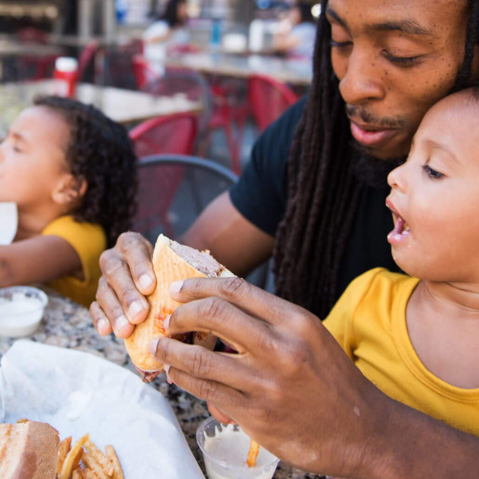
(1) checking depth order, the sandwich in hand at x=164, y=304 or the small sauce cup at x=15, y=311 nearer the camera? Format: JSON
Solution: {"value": "sandwich in hand"}
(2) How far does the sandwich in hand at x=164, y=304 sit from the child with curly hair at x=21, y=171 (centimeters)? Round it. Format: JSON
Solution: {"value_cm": 47}
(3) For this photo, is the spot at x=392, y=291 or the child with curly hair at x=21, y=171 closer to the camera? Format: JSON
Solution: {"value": "spot at x=392, y=291"}
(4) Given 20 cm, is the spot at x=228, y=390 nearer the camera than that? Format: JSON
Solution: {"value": false}
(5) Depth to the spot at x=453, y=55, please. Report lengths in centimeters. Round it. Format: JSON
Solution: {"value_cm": 59}
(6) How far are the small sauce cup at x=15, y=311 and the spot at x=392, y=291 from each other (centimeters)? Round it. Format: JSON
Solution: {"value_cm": 37}
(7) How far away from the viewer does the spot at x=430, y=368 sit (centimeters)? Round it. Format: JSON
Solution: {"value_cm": 57}
